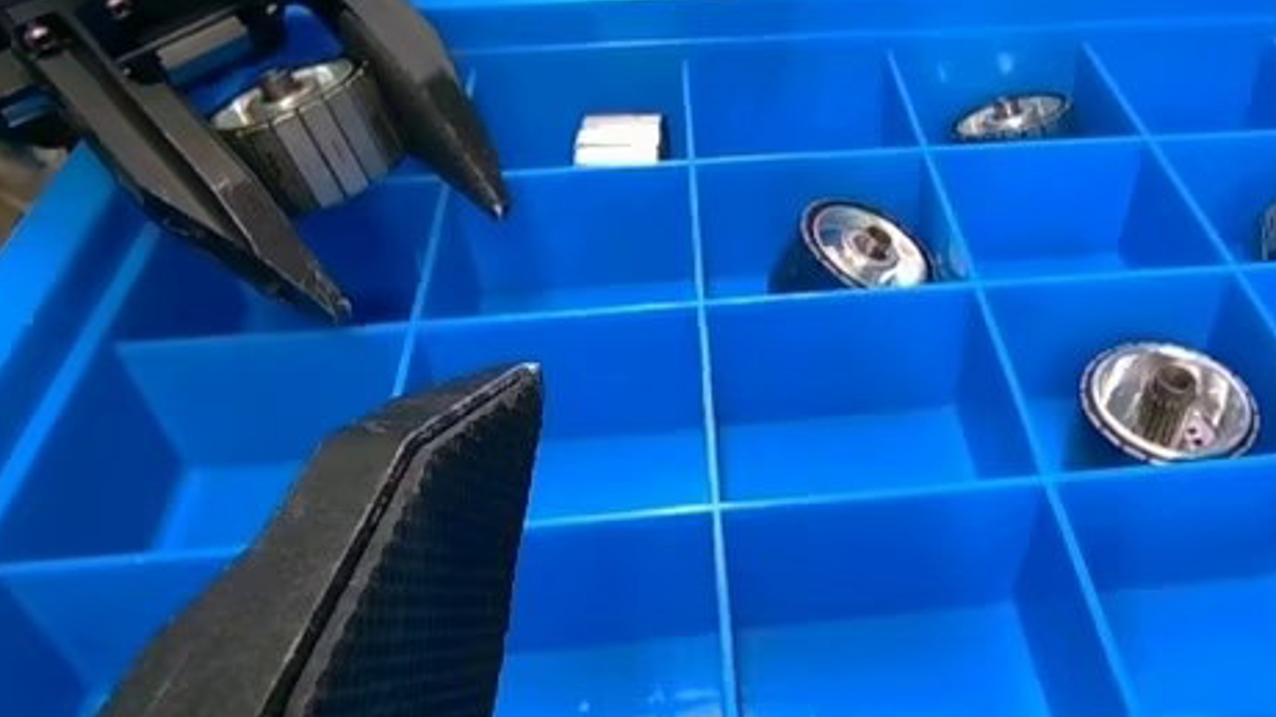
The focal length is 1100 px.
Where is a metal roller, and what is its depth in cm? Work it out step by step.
Position in the image: (314, 131)
Edges: (269, 72), (359, 191)
Apparent size = sqrt((359 - 269)^2 + (191 - 72)^2) = 149 px
Real size: about 2.8 cm
Distance from the camera = focal length * real size / apparent size = 1100 * 2.8 / 149 = 20.7 cm
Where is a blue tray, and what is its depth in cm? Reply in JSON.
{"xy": [873, 654], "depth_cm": 18.6}
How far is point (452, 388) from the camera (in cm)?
9.2
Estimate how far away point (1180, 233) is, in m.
0.238
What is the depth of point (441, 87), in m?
0.218
